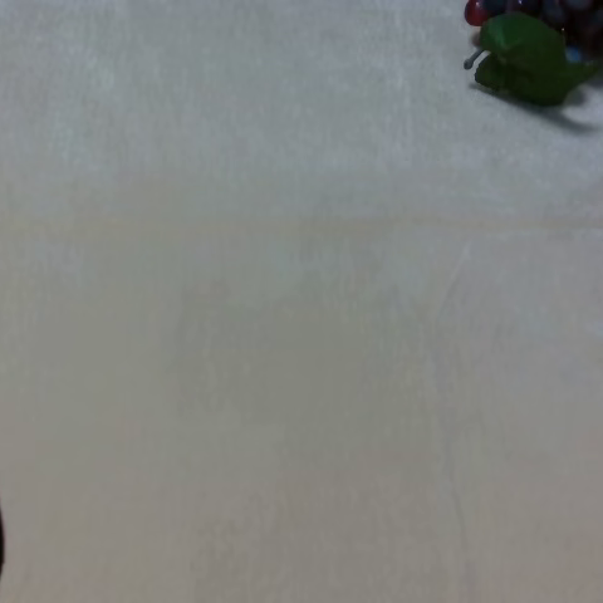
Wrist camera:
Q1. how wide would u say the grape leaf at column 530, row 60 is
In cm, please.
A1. approximately 6.5cm

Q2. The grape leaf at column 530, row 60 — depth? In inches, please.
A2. approximately 17.2in

